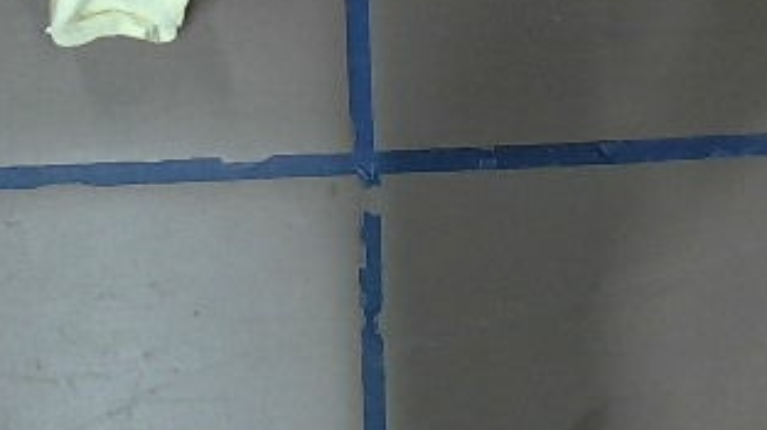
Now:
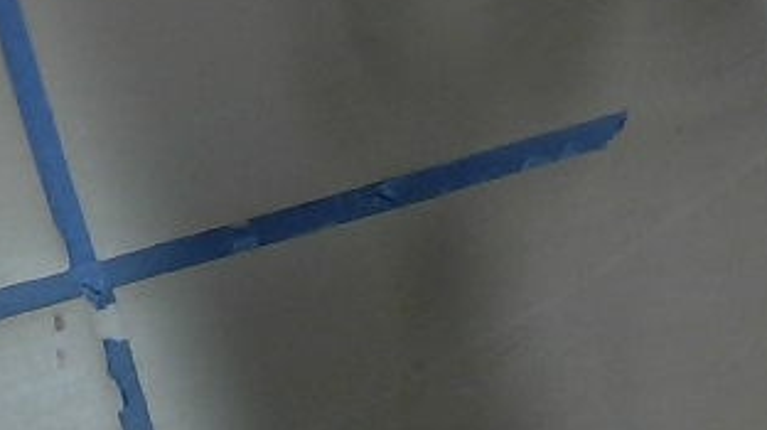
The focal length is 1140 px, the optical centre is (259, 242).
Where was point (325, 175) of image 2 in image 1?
[560, 126]
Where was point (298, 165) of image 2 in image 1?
[542, 114]
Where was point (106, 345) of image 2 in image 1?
[364, 216]
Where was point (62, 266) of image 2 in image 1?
[347, 148]
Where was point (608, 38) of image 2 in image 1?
out of view
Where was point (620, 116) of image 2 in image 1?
out of view
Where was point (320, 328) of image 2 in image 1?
[526, 240]
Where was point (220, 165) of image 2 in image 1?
[483, 100]
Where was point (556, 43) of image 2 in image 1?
[759, 67]
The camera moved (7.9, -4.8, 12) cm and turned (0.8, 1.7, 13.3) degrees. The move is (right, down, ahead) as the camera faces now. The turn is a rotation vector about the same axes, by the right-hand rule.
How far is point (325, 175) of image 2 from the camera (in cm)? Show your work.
Same point in image 1: (560, 126)
Lens distortion: small
Without the rotation = (560, 126) rotated by (-0.8, -1.7, -13.3) degrees = (491, 81)
Disparity in x = 491 - 325 = 166 px
Pixels from centre = 491 - 259 = 232 px
Depth = (focal length · move right - pixels from centre · move ahead) / disparity = (1140 · 7.9 - 232 · 12) / 166 = (9006 - 2784) / 166 = 6222 / 166 = 37.5 cm
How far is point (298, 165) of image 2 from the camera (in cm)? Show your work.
Same point in image 1: (542, 114)
Lens distortion: small
Without the rotation = (542, 114) rotated by (-0.8, -1.7, -13.3) degrees = (471, 73)
Disparity in x = 471 - 298 = 173 px
Pixels from centre = 471 - 259 = 212 px
Depth = (focal length · move right - pixels from centre · move ahead) / disparity = (1140 · 7.9 - 212 · 12) / 173 = (9006 - 2544) / 173 = 6462 / 173 = 37.4 cm
